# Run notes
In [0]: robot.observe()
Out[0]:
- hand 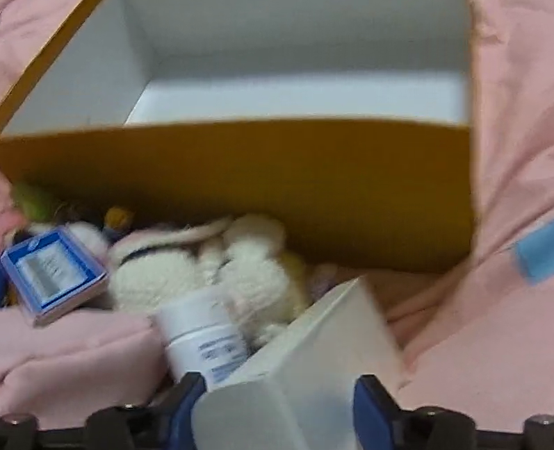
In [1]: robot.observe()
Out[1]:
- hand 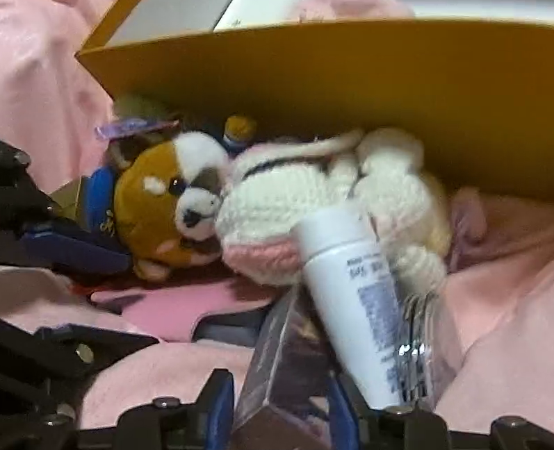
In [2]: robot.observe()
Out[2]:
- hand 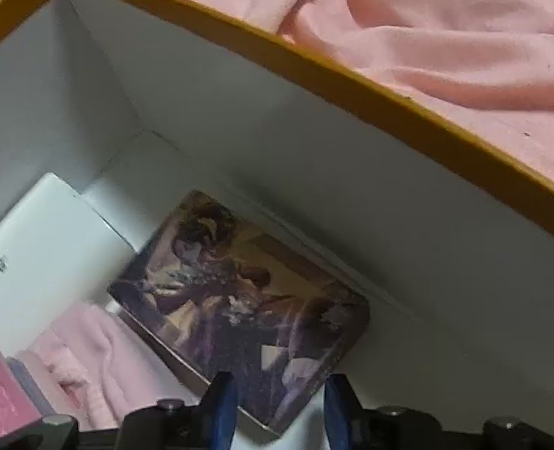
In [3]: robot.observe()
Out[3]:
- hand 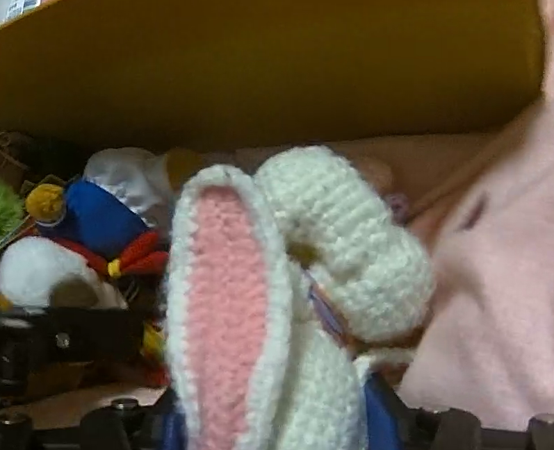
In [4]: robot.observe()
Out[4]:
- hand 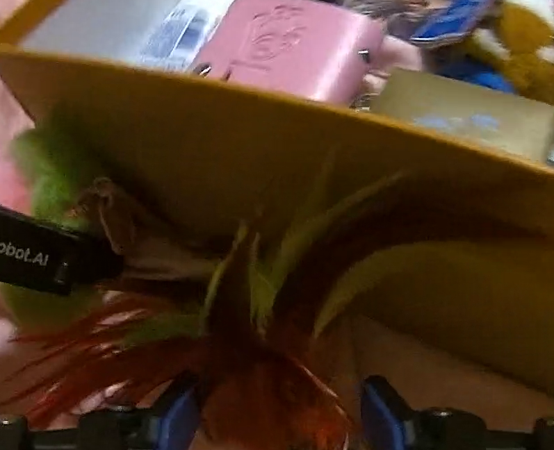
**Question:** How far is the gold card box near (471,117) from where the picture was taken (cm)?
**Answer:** The depth is 14.7 cm.

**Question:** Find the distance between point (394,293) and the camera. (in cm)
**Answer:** Somewhere near 16.7 cm.

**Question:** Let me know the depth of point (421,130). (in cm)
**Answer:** 10.0 cm.

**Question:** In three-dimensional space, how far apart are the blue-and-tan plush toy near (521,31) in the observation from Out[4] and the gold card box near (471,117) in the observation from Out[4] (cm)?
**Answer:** Straight line: 6.9 cm.

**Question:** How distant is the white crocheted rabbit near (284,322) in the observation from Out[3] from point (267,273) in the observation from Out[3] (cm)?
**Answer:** That's roughly 1.2 cm.

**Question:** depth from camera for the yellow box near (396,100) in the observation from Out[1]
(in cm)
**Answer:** Its depth is about 23.1 cm.

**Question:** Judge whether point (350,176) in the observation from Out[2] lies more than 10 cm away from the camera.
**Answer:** Yes

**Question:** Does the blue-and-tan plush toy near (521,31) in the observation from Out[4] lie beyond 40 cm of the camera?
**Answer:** No

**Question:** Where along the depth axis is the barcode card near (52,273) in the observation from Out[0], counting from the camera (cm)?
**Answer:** The camera is 22.2 cm from the barcode card near (52,273) in the observation from Out[0].

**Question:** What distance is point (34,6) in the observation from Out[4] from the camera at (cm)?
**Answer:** About 20.7 cm.

